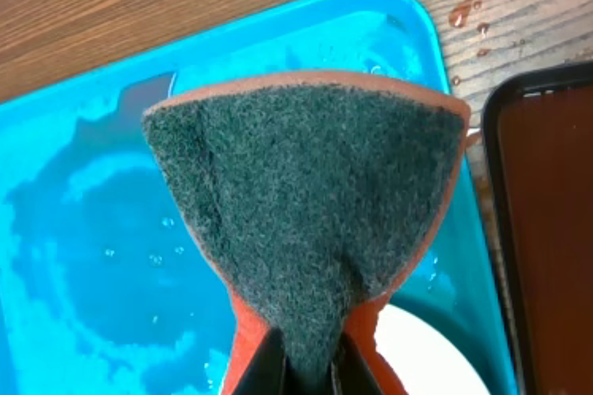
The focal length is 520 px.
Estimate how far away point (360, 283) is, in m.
0.088
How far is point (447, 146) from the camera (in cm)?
8.9
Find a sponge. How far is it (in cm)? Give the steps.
Position in the image: (308, 157)
Edge pixels: (293, 73), (370, 351)
Span in the image = √((370 − 293)² + (351 − 73)²) = 288 px
True span ≈ 5.1 cm
Depth = focal length × true span / span in the image = 520 × 5.1 / 288 = 9.2 cm
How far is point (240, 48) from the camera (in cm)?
35.9
